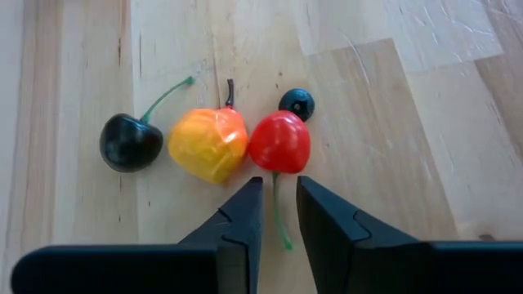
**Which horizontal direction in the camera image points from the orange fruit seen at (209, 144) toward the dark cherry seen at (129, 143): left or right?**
left

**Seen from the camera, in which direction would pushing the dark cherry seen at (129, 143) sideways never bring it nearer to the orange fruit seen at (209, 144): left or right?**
left

